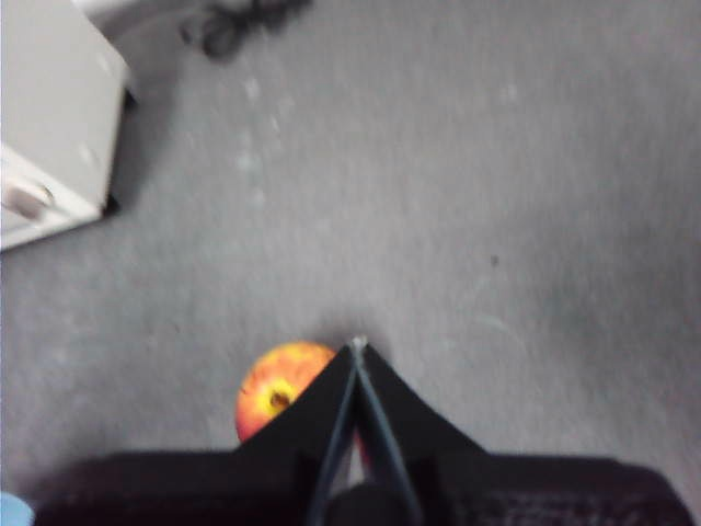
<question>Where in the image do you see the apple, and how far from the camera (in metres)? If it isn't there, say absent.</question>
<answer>x=284, y=389, 0.274 m</answer>
